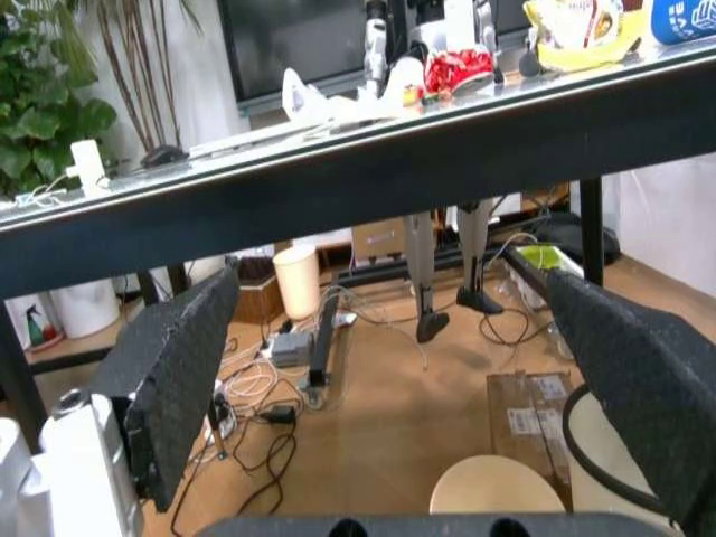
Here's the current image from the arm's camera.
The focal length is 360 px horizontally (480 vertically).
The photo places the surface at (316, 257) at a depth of 2.03 meters.
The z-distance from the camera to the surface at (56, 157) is 2.12 meters.
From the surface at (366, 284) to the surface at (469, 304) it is 0.78 meters.
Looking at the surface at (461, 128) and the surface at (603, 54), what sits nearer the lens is the surface at (461, 128).
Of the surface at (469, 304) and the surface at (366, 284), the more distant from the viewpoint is the surface at (366, 284).
